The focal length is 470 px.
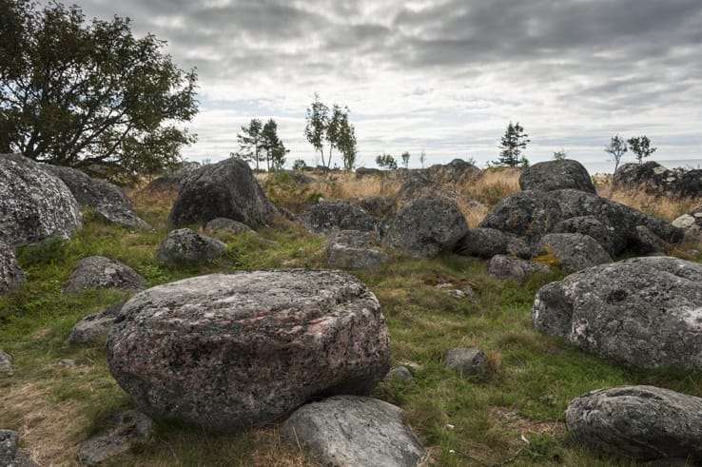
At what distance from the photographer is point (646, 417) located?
13.1 ft

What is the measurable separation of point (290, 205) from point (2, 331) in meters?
13.4

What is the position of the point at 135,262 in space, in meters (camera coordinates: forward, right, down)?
(11.14, -5.11, 0.70)

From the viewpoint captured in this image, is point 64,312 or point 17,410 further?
point 64,312

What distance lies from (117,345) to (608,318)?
6.14 metres

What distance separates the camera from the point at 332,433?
4.21 metres

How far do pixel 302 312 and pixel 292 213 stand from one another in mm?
14707

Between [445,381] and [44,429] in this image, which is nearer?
[44,429]

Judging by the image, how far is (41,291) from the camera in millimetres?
9305

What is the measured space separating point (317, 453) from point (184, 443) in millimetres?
1294

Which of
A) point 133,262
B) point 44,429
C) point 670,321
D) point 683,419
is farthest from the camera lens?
point 133,262

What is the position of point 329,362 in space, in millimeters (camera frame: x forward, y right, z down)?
(4609, -210, 1269)

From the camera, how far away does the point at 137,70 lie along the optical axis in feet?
70.1

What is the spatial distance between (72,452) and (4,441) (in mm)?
637

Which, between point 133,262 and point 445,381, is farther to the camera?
point 133,262

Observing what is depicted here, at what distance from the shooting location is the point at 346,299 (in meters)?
5.22

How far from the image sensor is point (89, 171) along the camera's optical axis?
2172cm

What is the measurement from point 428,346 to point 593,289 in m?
2.55

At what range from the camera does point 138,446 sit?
4441 millimetres

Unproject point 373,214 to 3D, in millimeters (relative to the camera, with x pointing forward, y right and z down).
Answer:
(18359, 873, -743)

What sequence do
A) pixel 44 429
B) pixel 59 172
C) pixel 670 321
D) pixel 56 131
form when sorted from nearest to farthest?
pixel 44 429 < pixel 670 321 < pixel 59 172 < pixel 56 131

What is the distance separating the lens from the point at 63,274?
33.1 feet

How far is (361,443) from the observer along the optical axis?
419cm
